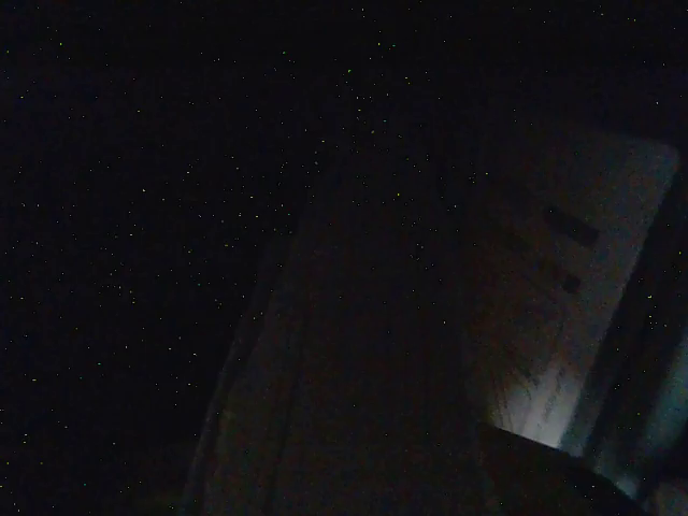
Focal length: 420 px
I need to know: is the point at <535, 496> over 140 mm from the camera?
no

